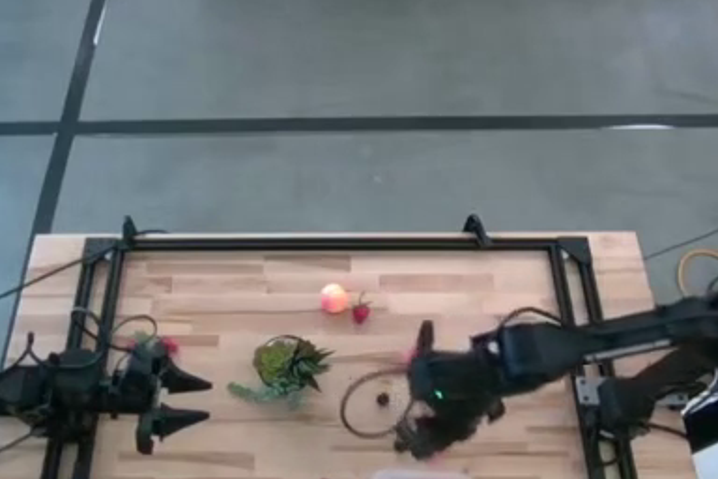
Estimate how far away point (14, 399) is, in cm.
84.2
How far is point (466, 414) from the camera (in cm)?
77.9
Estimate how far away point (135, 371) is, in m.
0.84
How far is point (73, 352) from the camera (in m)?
0.81
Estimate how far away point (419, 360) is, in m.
0.73
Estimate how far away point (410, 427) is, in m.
0.78
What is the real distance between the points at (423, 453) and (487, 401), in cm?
10.5
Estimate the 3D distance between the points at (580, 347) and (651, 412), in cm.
30.2
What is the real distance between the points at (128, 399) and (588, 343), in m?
0.62
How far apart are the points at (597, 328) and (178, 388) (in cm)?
61.2
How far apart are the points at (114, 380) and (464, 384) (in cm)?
50.5
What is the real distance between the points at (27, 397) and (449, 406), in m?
0.59
